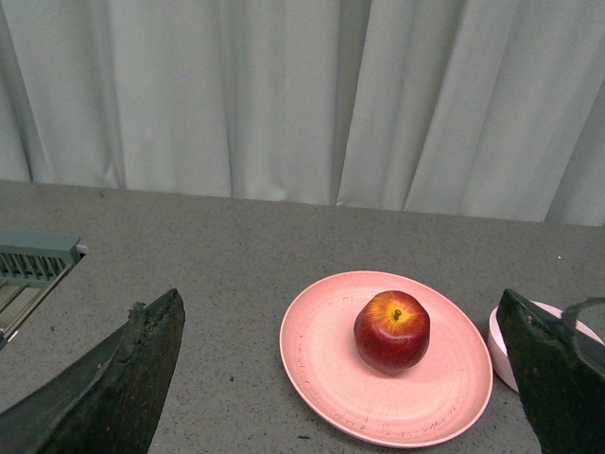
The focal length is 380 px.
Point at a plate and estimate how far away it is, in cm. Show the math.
Pixel: (423, 407)
Endpoints: (288, 310), (484, 408)
Span in pixels = √((484 − 288)² + (408 − 310)²) = 219 px
Actual span ≈ 22.3 cm
Depth = focal length × actual span / span in pixels = 380 × 22.3 / 219 = 38.7 cm
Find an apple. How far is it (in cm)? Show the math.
Pixel: (391, 330)
Endpoints: (366, 362), (419, 303)
Span in pixels = √((419 − 366)² + (362 − 303)²) = 79 px
Actual span ≈ 8.2 cm
Depth = focal length × actual span / span in pixels = 380 × 8.2 / 79 = 39.4 cm
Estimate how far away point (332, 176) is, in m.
0.695
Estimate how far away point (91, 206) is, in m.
0.679
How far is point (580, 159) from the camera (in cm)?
65.4
